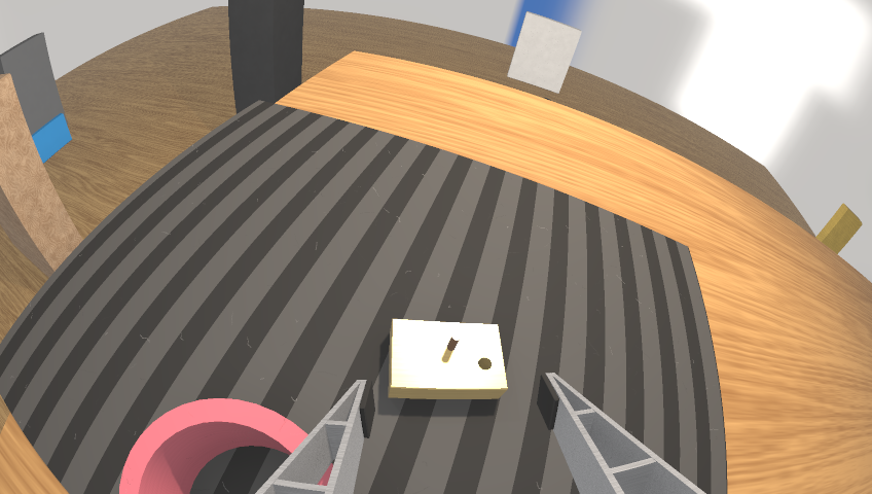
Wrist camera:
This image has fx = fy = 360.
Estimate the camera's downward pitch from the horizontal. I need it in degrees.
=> 46 deg
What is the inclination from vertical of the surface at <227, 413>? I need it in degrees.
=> 90 deg
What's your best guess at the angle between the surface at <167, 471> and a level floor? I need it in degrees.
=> 90 deg
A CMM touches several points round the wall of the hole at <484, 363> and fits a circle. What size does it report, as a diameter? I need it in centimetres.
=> 0.8 centimeters
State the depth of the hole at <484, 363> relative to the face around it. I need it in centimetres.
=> 1.2 centimeters
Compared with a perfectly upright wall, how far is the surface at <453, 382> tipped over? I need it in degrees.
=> 90 deg
